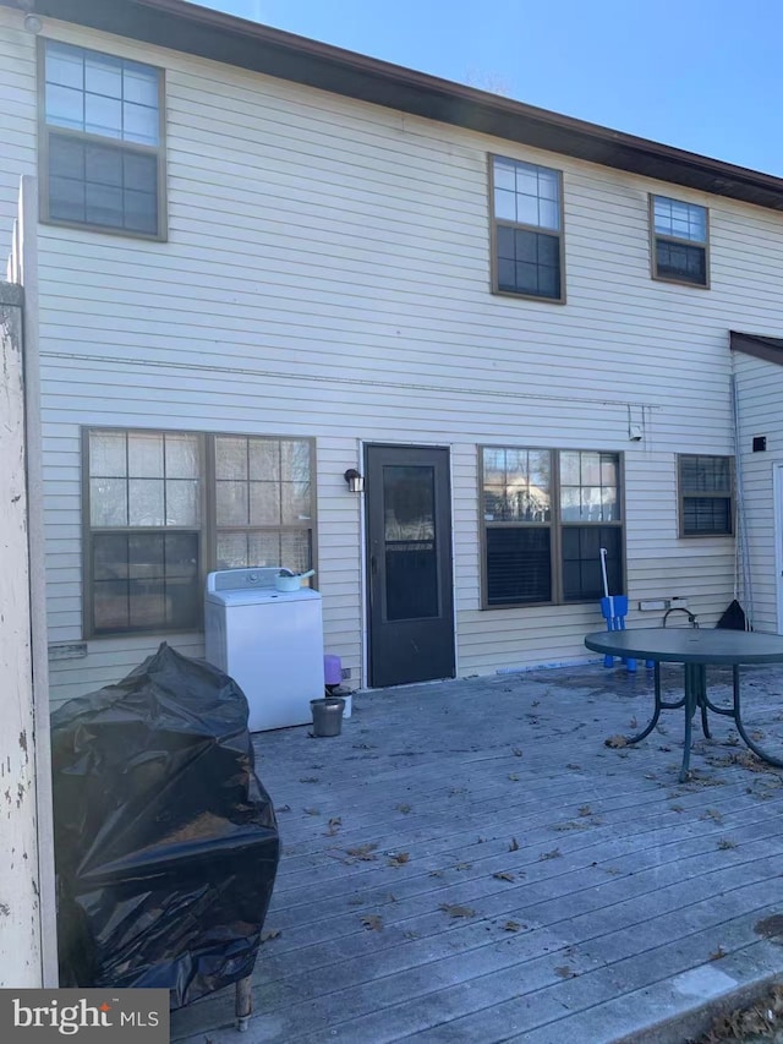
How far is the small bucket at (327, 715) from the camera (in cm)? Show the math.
Endpoints: (327, 697), (327, 738)
True size ≈ 27.0 cm
Size in the image = 738 − 697 = 41 px
Focal length ≈ 760 px
Distance from the camera = focal length × true size / size in the image = 760 × 27.0 / 41 = 500.5 cm
